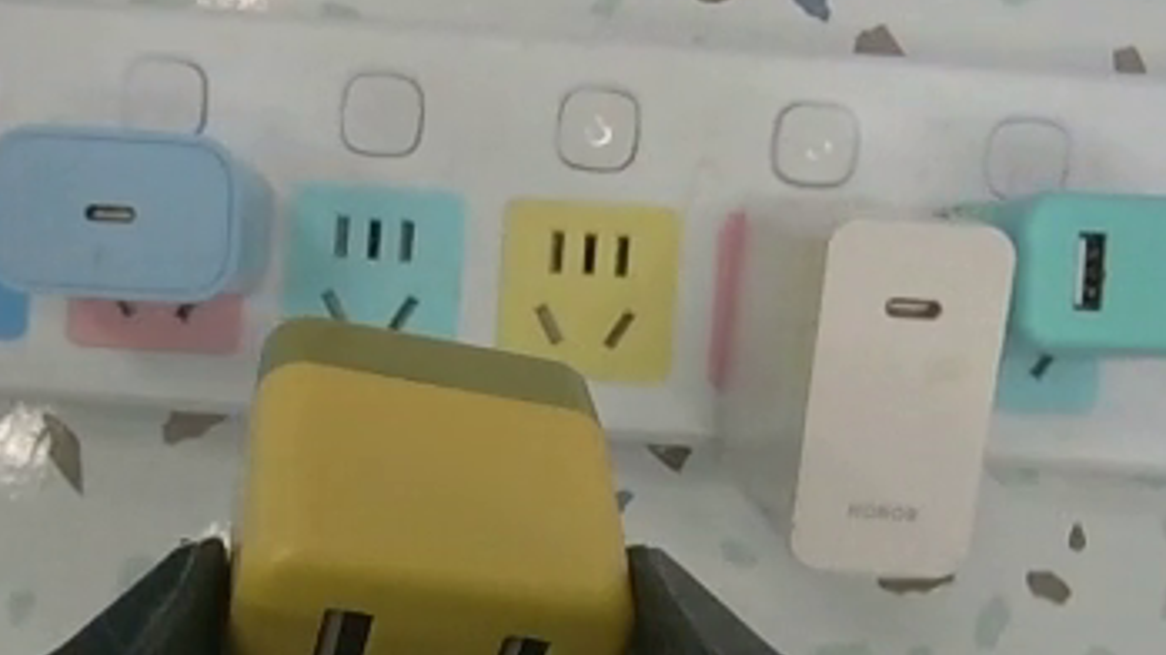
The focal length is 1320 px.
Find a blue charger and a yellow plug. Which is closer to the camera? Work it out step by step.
Blue charger: at (101, 215), depth ≈ 21.3 cm
Yellow plug: at (429, 543), depth ≈ 13.1 cm
Comparison: 13.1 < 21.3
Answer: yellow plug
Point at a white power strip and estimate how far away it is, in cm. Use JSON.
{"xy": [696, 135], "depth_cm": 25.2}
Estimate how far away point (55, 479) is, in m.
0.289
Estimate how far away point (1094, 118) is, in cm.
25.1
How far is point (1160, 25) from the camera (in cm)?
27.9
